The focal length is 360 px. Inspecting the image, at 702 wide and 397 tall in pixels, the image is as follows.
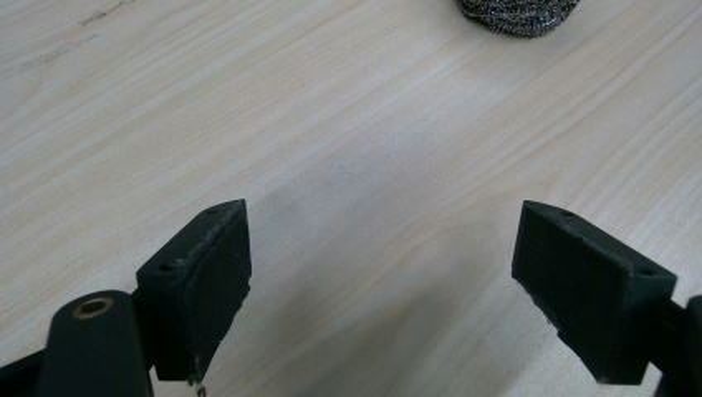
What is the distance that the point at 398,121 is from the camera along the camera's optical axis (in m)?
0.15

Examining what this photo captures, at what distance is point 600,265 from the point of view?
69 mm

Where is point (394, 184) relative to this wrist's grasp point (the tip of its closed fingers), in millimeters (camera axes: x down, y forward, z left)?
(-13, 26, -7)

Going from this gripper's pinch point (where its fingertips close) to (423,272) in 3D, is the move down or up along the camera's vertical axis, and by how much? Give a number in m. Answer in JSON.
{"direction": "down", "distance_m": 0.019}

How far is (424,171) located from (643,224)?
0.270 feet

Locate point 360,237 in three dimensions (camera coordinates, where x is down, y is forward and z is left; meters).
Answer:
(0.014, 0.132, -0.003)

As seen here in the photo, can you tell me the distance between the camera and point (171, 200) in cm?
13.9

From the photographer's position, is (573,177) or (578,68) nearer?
(573,177)

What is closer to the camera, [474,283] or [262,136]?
[474,283]

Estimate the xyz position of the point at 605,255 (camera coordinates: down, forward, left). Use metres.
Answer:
(0.011, 0.068, -0.048)

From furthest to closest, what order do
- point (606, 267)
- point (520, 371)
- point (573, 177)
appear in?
point (573, 177)
point (520, 371)
point (606, 267)

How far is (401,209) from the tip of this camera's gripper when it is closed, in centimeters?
2.5

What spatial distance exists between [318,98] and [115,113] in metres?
0.09

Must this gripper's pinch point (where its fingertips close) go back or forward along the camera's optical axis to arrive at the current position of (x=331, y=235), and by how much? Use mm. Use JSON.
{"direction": "forward", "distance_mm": 19}

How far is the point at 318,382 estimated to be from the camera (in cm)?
11.5

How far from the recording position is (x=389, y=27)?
0.17 metres

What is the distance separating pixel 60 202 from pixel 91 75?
62 mm

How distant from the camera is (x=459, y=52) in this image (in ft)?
0.54

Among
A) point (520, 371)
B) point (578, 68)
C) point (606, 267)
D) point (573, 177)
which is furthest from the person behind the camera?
point (578, 68)

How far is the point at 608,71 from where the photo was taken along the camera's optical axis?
6.23 inches

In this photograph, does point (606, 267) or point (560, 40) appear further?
point (560, 40)

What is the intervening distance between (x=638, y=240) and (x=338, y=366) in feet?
0.38

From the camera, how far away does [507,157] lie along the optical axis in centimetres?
14.3

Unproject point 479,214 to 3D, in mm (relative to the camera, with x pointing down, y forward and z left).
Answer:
(6, 135, -48)

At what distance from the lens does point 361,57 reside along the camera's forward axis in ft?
0.54

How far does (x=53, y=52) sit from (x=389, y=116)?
0.16 m

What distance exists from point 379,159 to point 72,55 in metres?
0.15
